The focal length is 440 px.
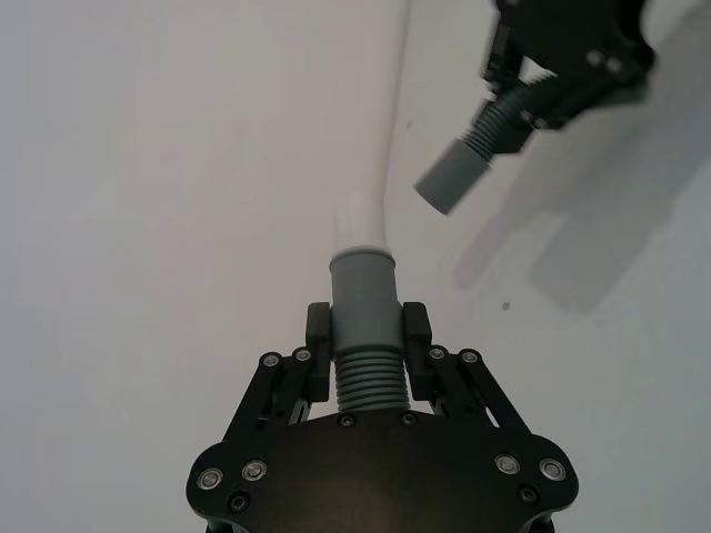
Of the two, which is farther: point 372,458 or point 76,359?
point 76,359

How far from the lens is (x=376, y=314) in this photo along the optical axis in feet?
0.468

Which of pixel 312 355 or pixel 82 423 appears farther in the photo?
pixel 82 423

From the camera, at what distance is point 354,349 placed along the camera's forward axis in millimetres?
139

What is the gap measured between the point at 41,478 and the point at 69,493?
0.077 ft

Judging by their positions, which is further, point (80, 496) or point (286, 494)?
point (80, 496)

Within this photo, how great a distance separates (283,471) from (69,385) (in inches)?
12.70

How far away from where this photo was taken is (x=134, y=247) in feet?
1.216

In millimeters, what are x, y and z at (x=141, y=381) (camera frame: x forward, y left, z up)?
(342, 168, -89)

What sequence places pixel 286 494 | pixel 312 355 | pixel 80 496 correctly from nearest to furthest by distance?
pixel 286 494
pixel 312 355
pixel 80 496

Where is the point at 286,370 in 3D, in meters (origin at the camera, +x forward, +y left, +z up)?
(0.138, 0.022, -0.032)

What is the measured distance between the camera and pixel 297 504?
0.271ft

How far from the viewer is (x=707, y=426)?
0.152 metres

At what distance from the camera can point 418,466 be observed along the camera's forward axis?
3.52 inches

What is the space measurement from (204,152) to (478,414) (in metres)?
0.377

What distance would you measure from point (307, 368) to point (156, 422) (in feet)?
0.854

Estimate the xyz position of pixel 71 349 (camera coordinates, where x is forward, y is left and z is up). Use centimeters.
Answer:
(34.0, 22.2, -6.4)

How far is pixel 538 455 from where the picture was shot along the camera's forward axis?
93 millimetres

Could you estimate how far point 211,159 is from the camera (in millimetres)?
414

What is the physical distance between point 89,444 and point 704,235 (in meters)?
0.404

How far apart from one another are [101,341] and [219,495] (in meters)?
0.313

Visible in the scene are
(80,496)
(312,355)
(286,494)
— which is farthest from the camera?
(80,496)

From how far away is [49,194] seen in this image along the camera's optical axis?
1.217 feet
